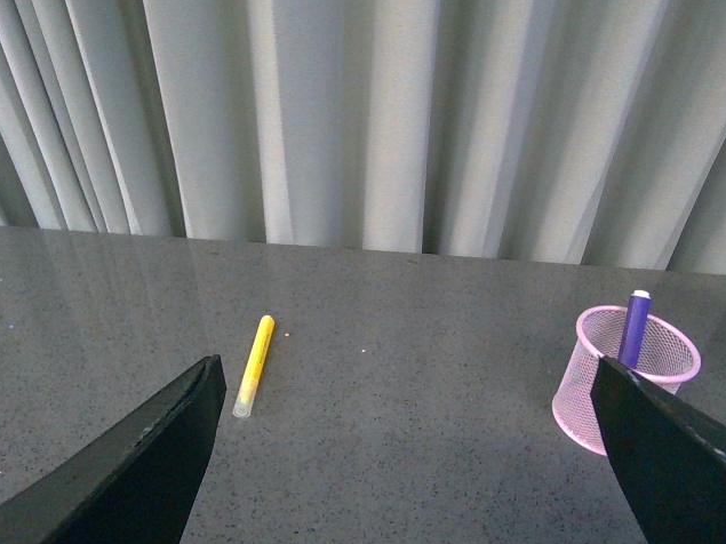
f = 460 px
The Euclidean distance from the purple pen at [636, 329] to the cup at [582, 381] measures 6 cm.
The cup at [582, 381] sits 37 cm from the camera.
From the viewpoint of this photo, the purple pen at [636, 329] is 38 cm away.
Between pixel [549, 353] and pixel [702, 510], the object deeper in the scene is pixel [549, 353].
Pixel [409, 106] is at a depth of 56 cm.
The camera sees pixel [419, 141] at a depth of 58 cm.
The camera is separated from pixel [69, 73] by 55 cm.
